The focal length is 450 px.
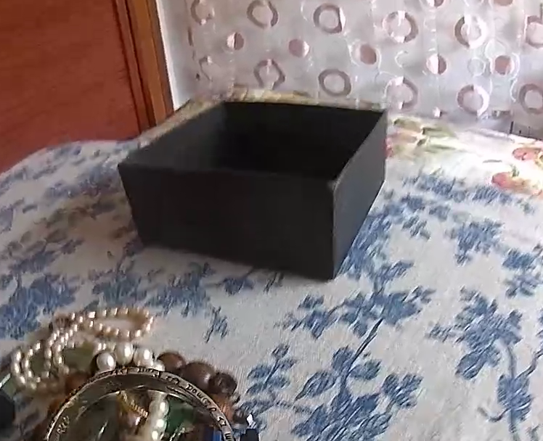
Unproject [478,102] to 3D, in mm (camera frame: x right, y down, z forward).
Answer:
(943, -589, 1867)

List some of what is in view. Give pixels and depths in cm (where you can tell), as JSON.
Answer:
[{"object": "bedspread", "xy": [523, 388], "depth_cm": 16.2}, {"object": "silver bangle", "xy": [87, 394]}]

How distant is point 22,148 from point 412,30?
164.1 cm

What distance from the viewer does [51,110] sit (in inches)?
42.17

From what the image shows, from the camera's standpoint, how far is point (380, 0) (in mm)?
1814

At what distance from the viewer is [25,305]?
23.3cm

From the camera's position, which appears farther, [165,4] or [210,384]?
[165,4]

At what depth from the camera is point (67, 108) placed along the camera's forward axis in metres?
1.125

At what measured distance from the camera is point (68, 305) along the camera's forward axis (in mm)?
230

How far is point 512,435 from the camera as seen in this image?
0.467 feet

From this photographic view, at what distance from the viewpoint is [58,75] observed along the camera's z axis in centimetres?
107.6

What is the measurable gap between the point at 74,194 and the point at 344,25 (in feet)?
6.184

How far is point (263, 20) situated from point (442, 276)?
6.890 ft

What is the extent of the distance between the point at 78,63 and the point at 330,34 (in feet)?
4.089

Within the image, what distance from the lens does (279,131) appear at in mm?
330

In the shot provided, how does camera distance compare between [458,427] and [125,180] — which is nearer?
[458,427]

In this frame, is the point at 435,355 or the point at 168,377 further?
the point at 435,355

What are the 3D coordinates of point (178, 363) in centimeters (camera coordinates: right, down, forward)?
(-3.7, 5.6, 16.7)
